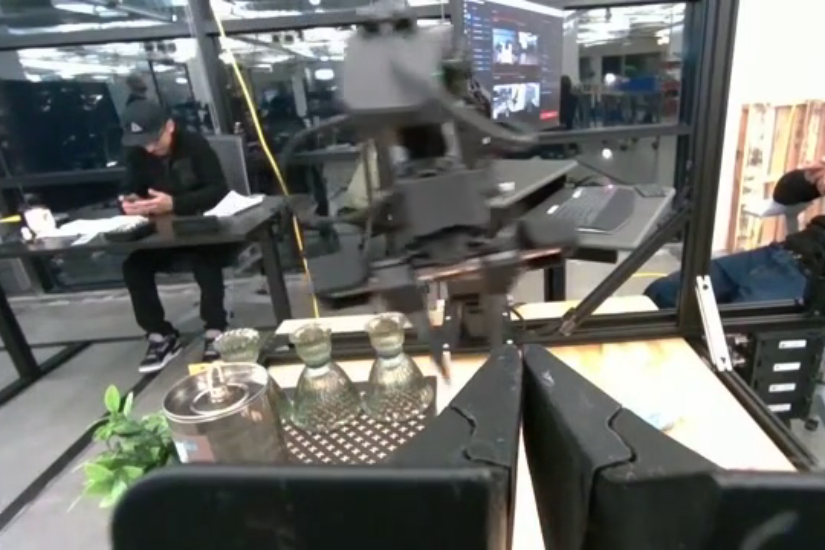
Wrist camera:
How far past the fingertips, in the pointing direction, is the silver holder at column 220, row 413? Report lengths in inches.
About 7.8 in.
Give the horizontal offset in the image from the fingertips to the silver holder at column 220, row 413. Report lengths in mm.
Left by 188 mm.
